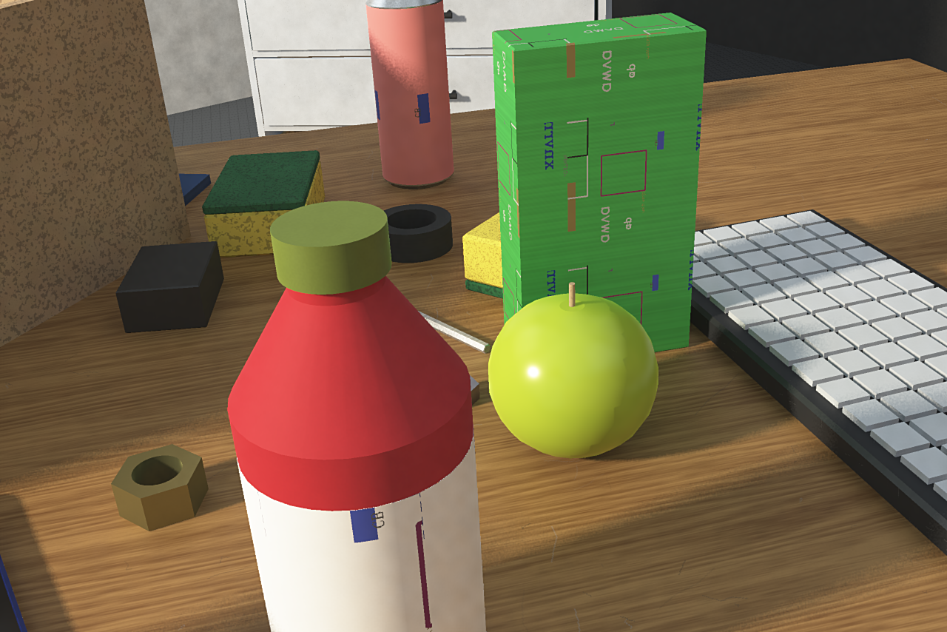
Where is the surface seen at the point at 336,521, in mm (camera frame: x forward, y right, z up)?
(262, -35, -53)

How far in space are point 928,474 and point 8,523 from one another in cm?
37.0

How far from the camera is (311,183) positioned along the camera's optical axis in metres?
0.67

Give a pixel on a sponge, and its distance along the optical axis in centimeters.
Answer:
(259, 198), 63.4 centimeters

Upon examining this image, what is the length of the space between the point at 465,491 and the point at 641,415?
152 millimetres

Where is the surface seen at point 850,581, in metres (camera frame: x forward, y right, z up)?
(0.365, 0.136, -0.096)

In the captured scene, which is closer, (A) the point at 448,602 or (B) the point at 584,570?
(A) the point at 448,602

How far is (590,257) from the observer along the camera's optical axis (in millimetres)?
480

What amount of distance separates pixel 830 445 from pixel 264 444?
0.882ft

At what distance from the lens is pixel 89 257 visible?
60.3 centimetres

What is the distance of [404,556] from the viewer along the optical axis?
272mm

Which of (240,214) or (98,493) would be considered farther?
(240,214)

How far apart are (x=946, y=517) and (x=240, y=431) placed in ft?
0.86

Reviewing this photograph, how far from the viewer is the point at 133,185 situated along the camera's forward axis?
625 mm

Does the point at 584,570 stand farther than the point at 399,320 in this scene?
Yes

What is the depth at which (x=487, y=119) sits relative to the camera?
87.7cm

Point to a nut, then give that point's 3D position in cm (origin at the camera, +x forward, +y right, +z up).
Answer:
[164, 496], at (40.6, -12.4, -7.3)

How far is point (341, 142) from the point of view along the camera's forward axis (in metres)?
0.84

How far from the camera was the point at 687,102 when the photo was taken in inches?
17.90
